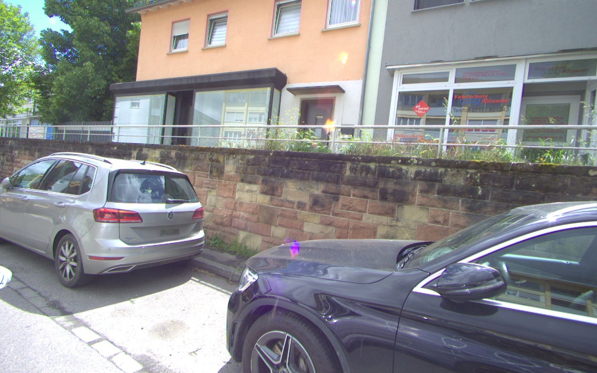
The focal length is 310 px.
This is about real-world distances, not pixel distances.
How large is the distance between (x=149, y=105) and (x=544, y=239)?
44.5ft

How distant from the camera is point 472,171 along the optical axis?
3.77 meters

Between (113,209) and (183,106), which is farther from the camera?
(183,106)

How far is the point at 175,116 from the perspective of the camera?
12.3 metres

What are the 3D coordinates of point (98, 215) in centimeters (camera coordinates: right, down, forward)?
(-233, 23, 356)

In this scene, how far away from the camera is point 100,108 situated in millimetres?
15613

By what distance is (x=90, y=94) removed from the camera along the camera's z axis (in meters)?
14.0

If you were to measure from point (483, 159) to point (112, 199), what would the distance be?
4.58 m

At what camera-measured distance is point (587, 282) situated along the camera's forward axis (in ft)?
7.86

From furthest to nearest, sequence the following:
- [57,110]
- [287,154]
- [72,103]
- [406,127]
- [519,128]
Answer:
1. [57,110]
2. [72,103]
3. [287,154]
4. [406,127]
5. [519,128]

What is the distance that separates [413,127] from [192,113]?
9009mm

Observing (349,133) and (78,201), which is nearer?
(78,201)

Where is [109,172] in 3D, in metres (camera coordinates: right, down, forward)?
(-2.31, -0.26, 3.72)

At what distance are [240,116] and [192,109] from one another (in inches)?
128

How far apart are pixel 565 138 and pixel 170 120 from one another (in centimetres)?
1254

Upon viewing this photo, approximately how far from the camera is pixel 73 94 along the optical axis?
13.8 m

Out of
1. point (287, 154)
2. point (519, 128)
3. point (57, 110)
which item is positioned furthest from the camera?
point (57, 110)

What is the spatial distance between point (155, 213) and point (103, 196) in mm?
588

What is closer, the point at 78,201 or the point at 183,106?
the point at 78,201

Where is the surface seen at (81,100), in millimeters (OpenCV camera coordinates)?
(-10133, -4222, 14250)

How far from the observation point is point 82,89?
14.4m

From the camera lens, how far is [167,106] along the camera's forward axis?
1194 centimetres

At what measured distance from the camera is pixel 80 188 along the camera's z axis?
12.4ft
